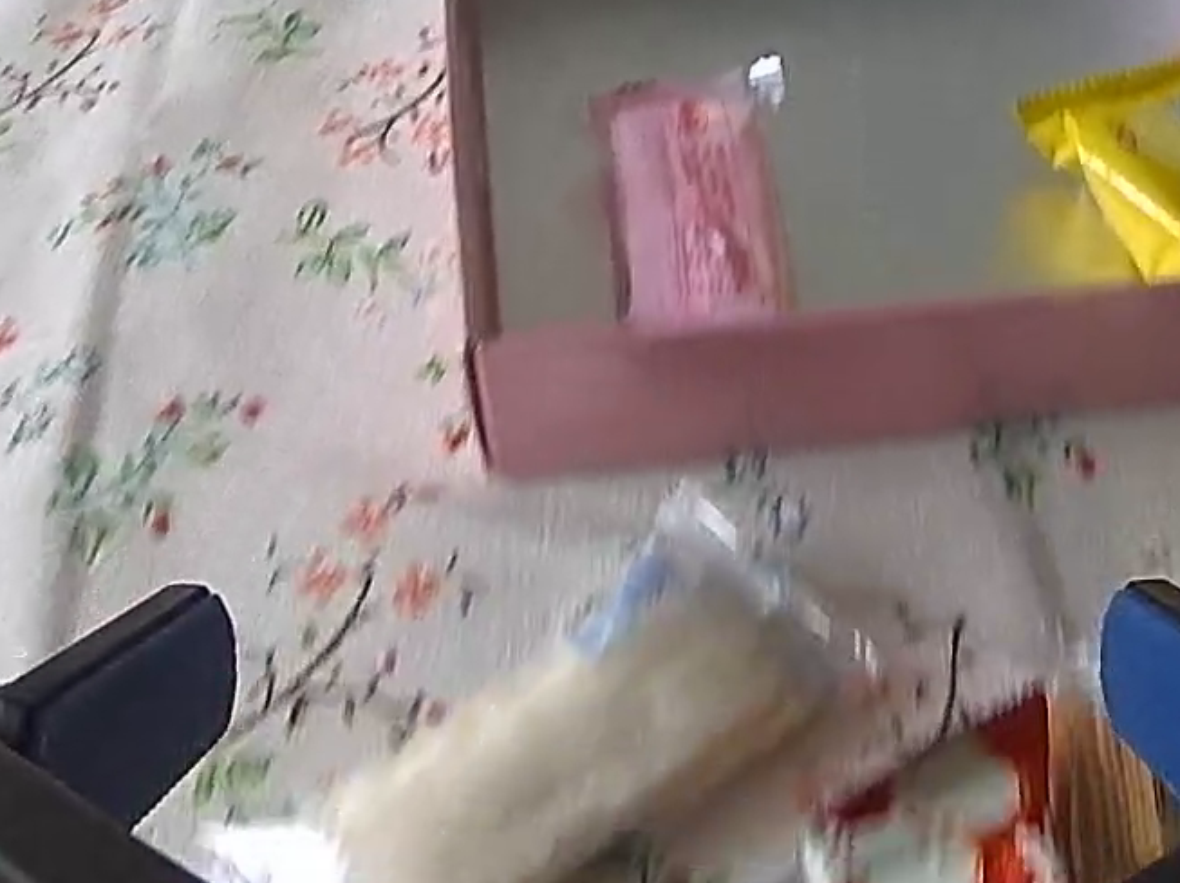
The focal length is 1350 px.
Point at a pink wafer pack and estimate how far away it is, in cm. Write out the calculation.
Pixel: (698, 230)
Opposite edges: (607, 213), (775, 194)
Size in the image = √((775 − 607)² + (213 − 194)²) = 169 px
Physical size ≈ 3.7 cm
Depth = focal length × physical size ÷ size in the image = 1350 × 3.7 ÷ 169 = 29.6 cm
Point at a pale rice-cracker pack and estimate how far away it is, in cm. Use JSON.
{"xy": [608, 762], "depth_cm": 22.3}
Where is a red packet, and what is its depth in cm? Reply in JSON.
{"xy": [942, 862], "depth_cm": 19.2}
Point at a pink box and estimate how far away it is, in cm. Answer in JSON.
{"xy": [969, 392], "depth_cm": 28.0}
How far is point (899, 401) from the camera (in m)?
0.279
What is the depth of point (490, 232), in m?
0.319
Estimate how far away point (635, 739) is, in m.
0.225
